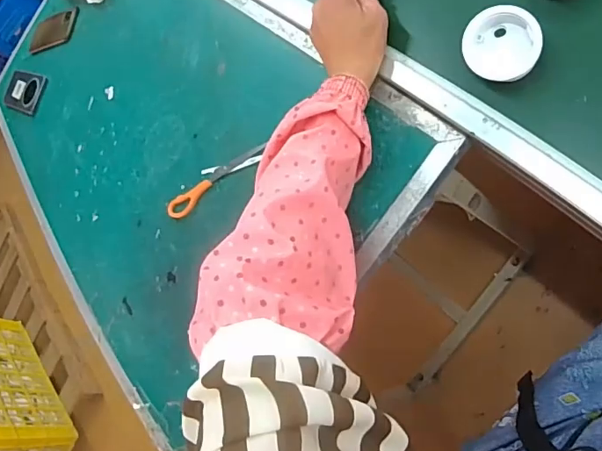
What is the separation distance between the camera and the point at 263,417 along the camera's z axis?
0.28 m

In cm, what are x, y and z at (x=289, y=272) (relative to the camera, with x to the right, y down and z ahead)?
(-0.8, 3.3, 37.6)

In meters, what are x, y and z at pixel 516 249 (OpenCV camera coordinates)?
(0.435, 0.057, 1.036)

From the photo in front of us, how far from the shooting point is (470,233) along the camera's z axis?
111.8cm

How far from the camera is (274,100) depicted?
1.963 ft

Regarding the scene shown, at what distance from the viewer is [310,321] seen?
1.153ft

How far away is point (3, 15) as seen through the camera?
5.829 feet

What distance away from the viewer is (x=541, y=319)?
1040mm

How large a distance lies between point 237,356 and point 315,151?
0.19 metres

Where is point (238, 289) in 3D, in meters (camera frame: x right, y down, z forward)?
(-0.040, 0.041, 0.344)

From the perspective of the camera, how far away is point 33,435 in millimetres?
1498

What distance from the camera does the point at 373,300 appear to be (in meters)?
1.16

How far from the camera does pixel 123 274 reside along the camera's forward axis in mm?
698
